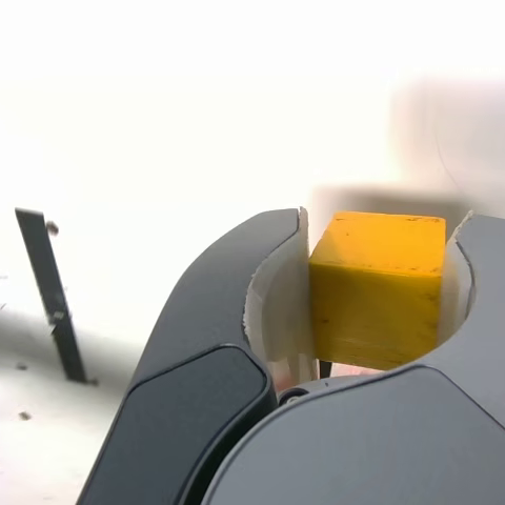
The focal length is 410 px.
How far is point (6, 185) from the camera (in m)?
0.247
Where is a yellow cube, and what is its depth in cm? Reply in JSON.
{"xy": [356, 309], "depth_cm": 12.3}
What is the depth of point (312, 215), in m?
0.218
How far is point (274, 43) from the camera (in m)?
0.181
